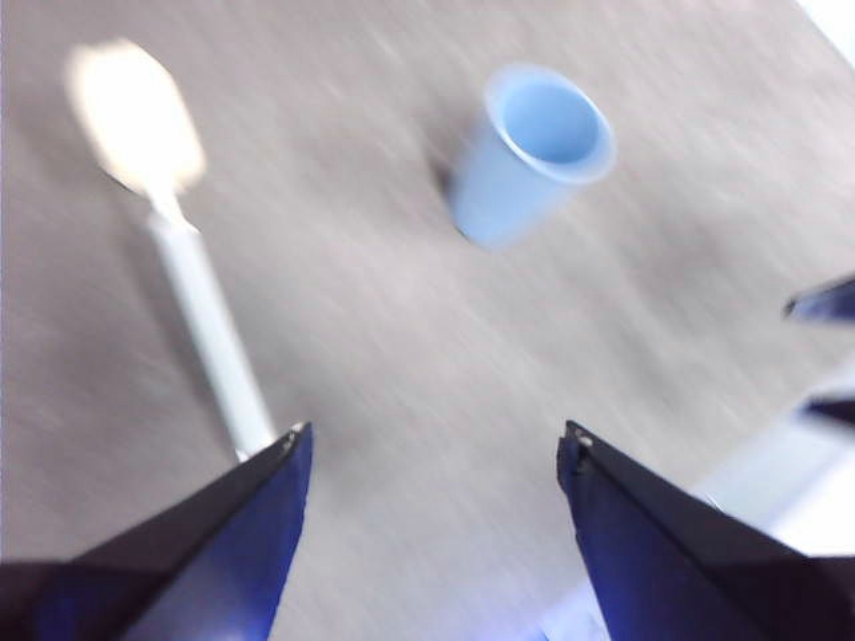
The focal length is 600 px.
> If I'm the end effector, what's the offset to the cup at [541, 140] from my fingertips (centimeters)?
7.5 to the right / 4.1 up / 33.9 forward
> hmm, the handle at [177, 237]... left of my hand or right?
left
> Going 10 centimetres along the direction the fingers point: short of the handle at [177, 237] still? Yes or no?
yes
